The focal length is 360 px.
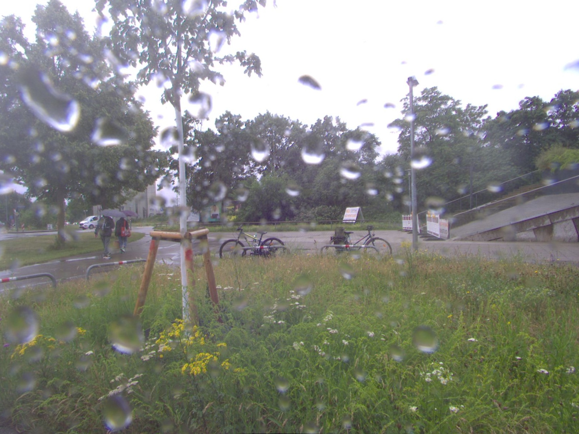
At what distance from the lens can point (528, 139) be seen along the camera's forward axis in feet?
116

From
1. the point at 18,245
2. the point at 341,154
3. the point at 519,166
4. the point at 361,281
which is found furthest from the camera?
the point at 341,154

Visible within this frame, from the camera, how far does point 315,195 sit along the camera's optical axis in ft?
148

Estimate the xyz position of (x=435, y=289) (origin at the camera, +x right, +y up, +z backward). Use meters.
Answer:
(2.30, -1.10, -5.68)

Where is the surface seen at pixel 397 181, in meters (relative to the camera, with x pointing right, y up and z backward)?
(12.51, 4.01, -41.84)

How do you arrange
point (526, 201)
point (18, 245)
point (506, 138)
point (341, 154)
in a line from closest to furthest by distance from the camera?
point (526, 201) < point (18, 245) < point (506, 138) < point (341, 154)

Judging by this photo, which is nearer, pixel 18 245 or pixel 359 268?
pixel 359 268

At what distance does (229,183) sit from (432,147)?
2941 cm

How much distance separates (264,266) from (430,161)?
124 ft

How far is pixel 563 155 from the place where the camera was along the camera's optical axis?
1699 cm

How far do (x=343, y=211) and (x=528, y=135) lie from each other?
19.5 meters

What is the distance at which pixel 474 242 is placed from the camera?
48.4 feet

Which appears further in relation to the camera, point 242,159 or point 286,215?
point 242,159

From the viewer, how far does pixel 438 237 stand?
16.0 meters

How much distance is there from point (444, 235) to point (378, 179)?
88.1 feet

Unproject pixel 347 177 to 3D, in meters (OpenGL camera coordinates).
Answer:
(6.81, 4.39, -41.81)

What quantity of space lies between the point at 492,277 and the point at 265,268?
13.0ft

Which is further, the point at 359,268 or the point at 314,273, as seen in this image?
the point at 359,268

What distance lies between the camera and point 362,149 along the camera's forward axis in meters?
47.1

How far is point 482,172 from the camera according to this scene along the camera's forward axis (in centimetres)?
3726

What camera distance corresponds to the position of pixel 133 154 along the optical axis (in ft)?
78.6

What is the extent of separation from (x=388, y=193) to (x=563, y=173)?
89.2 ft

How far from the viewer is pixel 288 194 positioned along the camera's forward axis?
145ft
